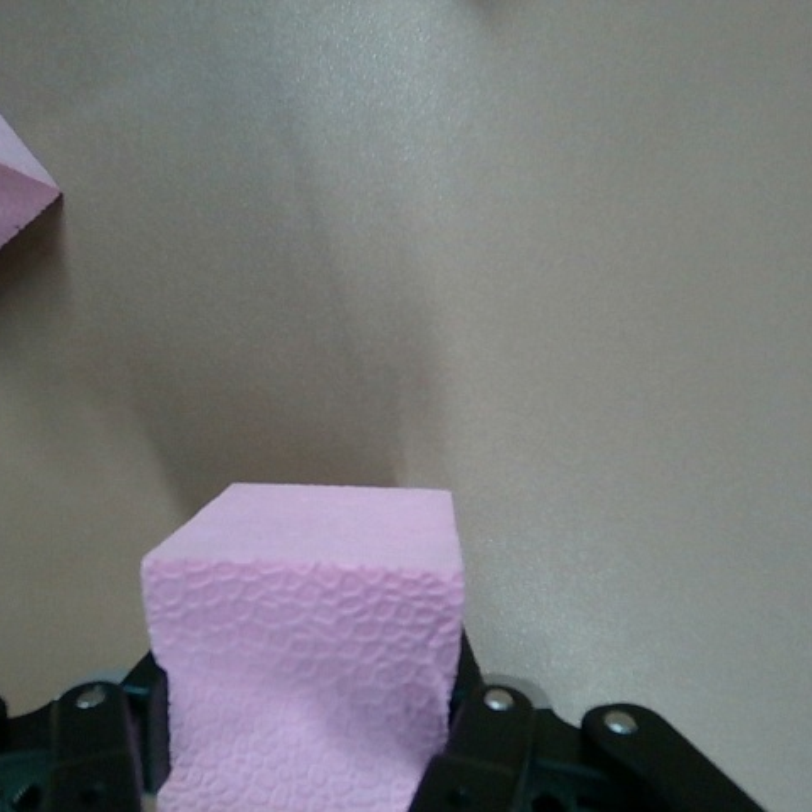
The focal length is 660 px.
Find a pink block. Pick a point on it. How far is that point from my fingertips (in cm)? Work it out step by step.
Where the fingertips would meet: at (321, 661), depth ≈ 16.4 cm
Pink block: at (307, 601), depth ≈ 11.5 cm
Forward = object depth - fingertip depth = 11.5 - 16.4 = -4.9 cm
Right of the fingertips ≈ 0.1 cm
Down from the fingertips ≈ -2.9 cm
Total distance = √(forward² + right² + down²) = √((-4.9)² + 0.1² + (-2.9)²) = 5.7 cm
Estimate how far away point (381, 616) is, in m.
0.11
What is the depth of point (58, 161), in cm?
20.5
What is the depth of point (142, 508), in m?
0.22
